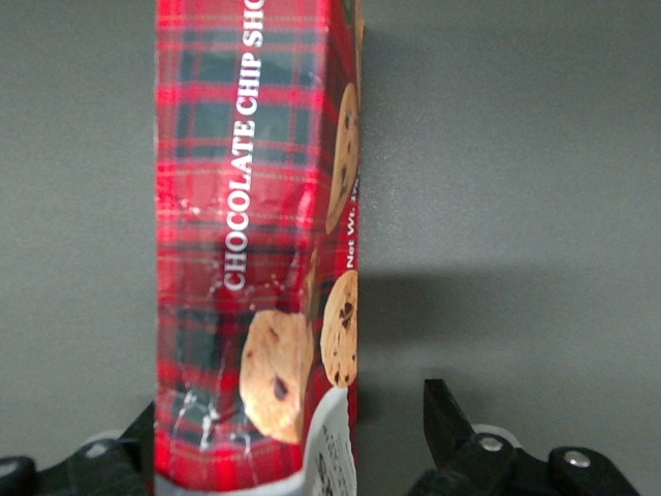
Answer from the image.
Depth estimate for the cookie box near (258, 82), please. Roughly is fine.
0.08 m
Move the end effector until it points at the cookie box — how far in each direction, sideways and vertical? Roughly is fine.
left by 0.00 m, up by 0.10 m
